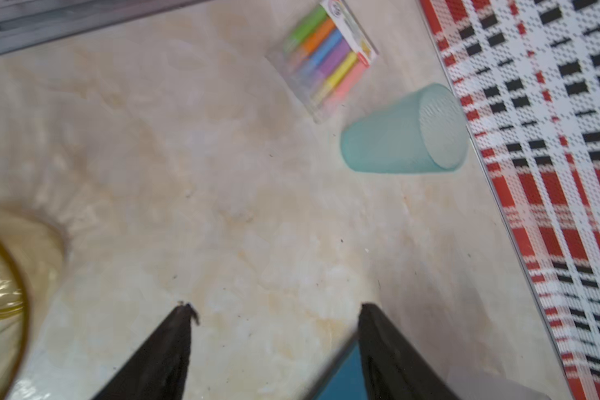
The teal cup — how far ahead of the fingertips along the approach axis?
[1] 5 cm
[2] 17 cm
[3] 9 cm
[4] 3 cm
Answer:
[2] 17 cm
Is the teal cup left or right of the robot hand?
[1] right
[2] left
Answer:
[1] right
